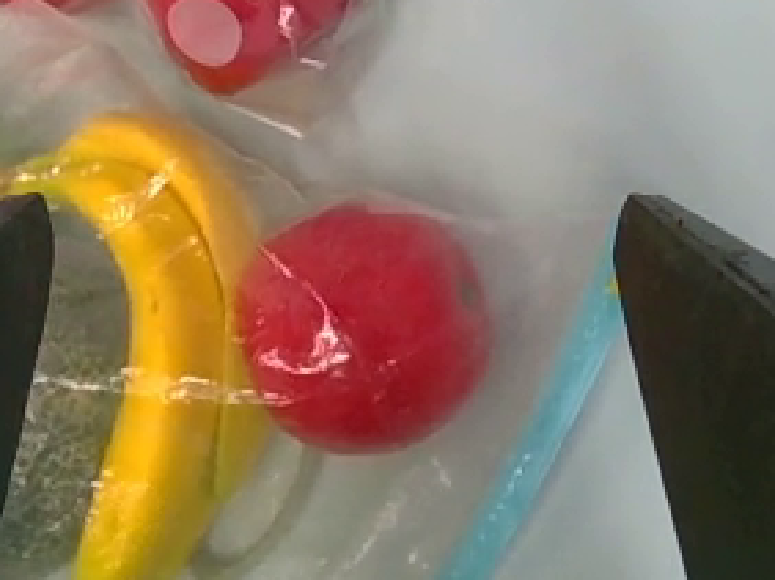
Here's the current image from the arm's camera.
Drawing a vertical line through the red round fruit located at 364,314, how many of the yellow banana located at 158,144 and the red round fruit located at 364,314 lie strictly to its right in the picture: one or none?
none
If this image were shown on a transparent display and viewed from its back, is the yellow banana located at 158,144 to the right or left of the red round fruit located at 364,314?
right
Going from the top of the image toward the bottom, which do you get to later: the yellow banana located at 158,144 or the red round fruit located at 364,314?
the red round fruit
